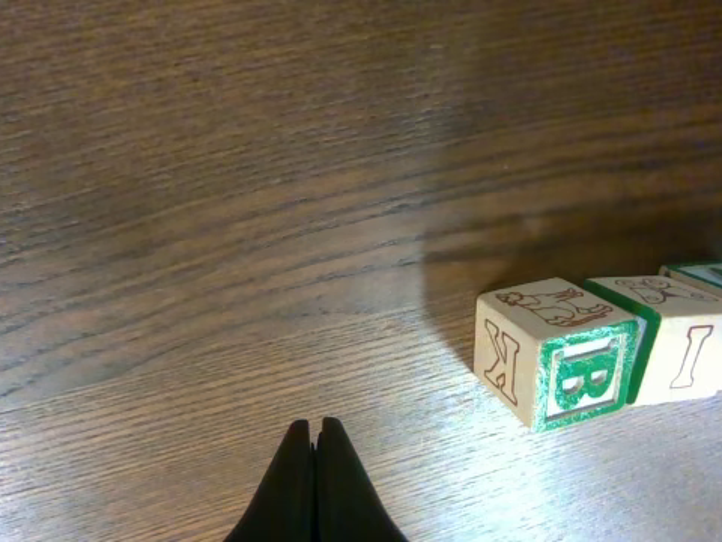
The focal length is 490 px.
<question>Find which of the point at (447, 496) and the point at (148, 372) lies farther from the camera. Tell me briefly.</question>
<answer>Farther: the point at (447, 496)</answer>
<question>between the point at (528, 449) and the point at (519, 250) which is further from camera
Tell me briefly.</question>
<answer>Probably the point at (528, 449).</answer>
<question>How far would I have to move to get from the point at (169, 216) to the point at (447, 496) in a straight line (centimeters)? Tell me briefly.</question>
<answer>About 13.8 cm.</answer>
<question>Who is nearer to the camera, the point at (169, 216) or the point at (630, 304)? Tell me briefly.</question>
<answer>The point at (169, 216) is in front.</answer>
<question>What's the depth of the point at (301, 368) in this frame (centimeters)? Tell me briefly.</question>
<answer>Around 14.1 cm.</answer>
